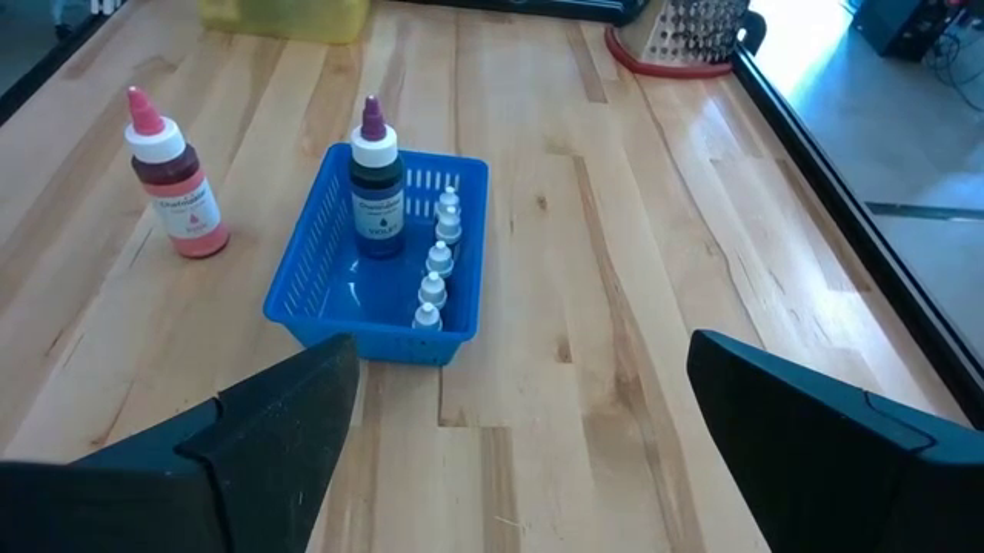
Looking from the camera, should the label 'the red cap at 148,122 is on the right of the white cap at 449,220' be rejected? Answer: yes
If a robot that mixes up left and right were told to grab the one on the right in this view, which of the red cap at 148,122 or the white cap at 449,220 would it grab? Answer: the red cap
